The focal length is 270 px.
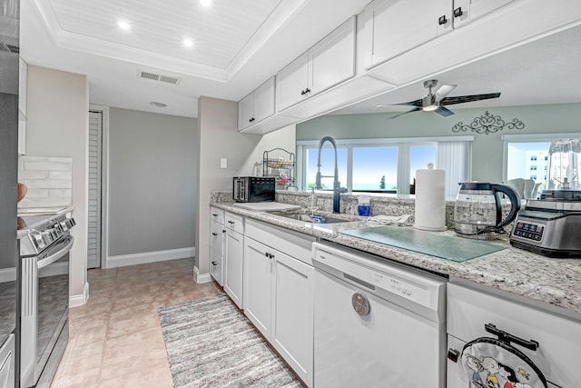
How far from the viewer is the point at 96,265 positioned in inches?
140

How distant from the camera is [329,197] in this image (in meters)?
2.21

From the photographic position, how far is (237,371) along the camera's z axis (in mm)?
1641

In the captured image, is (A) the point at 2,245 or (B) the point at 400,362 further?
(B) the point at 400,362

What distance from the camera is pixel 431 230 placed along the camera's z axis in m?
1.30

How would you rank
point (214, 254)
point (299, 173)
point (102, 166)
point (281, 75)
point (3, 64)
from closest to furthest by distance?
point (3, 64) → point (281, 75) → point (214, 254) → point (102, 166) → point (299, 173)

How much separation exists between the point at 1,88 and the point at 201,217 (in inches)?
100

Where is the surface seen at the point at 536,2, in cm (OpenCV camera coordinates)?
(84, -66, 91)

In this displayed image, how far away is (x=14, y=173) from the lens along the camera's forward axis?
2.33 ft

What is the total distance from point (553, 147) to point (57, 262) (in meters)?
2.62

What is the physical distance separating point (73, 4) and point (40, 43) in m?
0.54

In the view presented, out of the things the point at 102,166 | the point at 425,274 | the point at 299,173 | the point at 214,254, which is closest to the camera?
the point at 425,274

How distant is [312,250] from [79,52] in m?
2.38

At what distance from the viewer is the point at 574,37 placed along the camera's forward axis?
171 centimetres

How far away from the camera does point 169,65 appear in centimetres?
241

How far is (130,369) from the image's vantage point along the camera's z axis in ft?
5.42

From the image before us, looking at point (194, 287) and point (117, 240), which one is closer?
point (194, 287)

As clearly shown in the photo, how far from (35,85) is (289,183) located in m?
2.64

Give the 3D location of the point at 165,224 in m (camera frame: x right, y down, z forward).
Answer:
(-1.86, 0.46, 3.96)

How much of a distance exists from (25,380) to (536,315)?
1988 millimetres

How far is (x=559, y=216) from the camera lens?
0.80 metres

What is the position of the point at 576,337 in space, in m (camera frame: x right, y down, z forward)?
(0.59, 0.30, 0.55)

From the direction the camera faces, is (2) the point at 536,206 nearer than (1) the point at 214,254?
Yes
